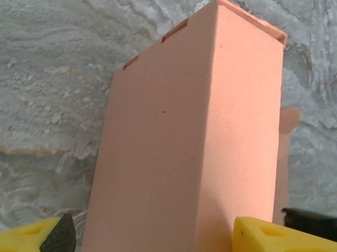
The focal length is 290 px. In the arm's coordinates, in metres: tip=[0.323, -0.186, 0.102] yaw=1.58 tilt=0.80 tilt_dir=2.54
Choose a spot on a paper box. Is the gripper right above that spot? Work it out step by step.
Paper box: pixel (202, 155)
Spot straight below the gripper: (73, 208)
Error right in the image: about 0.012 m
Error up in the image: about 0.025 m
Image right, in the arm's axes = (cos(yaw), sin(yaw)) = (cos(1.58), sin(1.58)) = (-0.009, 1.000)
Image up, in the arm's axes = (-sin(yaw), cos(yaw)) = (-1.000, -0.009)
Move = error right * image right + error up * image up = 0.012 * (-0.009, 1.000) + 0.025 * (-1.000, -0.009) = (-0.025, 0.012) m
Target = tip + move = (0.323, -0.186) + (-0.025, 0.012) = (0.298, -0.174) m
Length of the move = sqrt((-0.025)^2 + 0.012^2) = 0.028 m
Lined up (within 0.02 m)? 0.028 >= 0.02, so no
